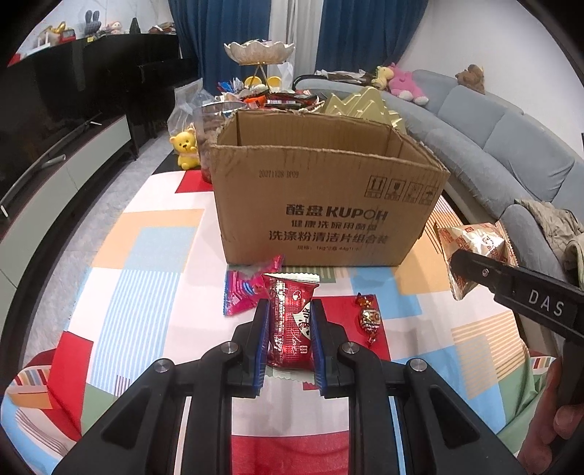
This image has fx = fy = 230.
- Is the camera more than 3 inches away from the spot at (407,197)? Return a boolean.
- True
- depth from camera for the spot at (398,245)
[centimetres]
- It's 24.9 centimetres away.
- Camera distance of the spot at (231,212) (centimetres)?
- Estimated at 20.4 centimetres.
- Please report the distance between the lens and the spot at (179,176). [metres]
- 0.407 metres from the camera.
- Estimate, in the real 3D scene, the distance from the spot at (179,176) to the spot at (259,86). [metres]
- About 0.613 metres, straight-line.
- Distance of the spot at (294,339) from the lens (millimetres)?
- Roughly 102 millimetres from the viewpoint.
